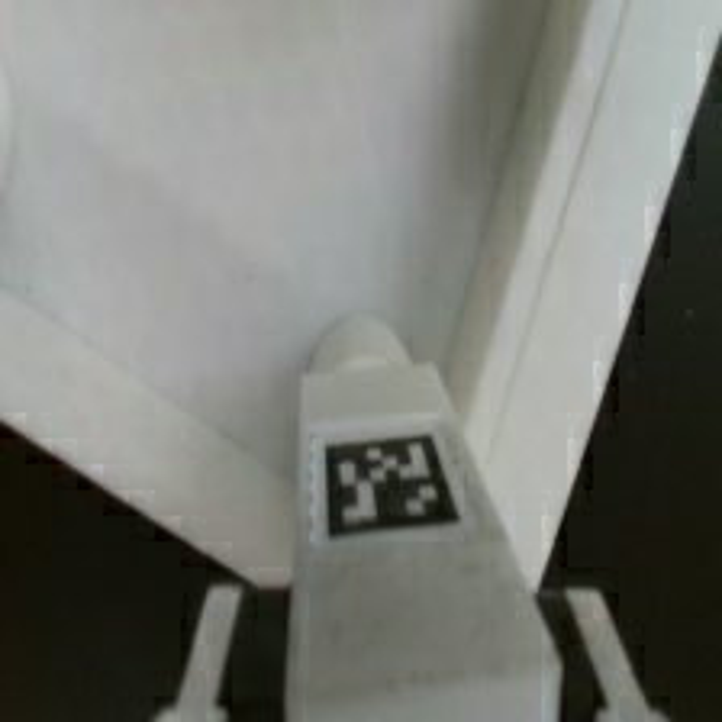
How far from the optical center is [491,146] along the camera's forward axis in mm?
139

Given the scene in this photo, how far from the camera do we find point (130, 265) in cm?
14.0

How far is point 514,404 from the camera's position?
122mm

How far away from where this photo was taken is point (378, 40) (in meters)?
0.134

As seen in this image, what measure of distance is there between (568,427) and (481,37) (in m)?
0.061

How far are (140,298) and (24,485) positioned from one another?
4.8 centimetres

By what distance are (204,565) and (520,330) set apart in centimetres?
10.1

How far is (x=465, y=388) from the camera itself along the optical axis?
129 millimetres

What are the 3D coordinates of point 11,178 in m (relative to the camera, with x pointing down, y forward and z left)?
(-0.026, 0.134, 0.094)

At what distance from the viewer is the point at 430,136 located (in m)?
0.138

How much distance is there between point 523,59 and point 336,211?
0.180 feet

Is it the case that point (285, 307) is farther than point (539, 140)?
Yes

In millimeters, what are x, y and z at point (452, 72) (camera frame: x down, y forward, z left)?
(-42, 136, -23)

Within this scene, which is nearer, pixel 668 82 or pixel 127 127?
pixel 668 82

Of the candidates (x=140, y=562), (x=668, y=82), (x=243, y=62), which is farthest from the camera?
(x=140, y=562)

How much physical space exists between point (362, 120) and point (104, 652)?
12.0cm

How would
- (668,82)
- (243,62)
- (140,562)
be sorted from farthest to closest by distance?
(140,562), (243,62), (668,82)

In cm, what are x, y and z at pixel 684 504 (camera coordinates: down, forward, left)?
(2.6, 16.0, -10.0)

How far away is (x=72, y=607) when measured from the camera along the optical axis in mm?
155

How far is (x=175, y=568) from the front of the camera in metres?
0.155

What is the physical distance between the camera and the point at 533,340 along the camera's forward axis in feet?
0.395

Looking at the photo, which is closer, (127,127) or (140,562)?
(127,127)

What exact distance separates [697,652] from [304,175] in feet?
0.506
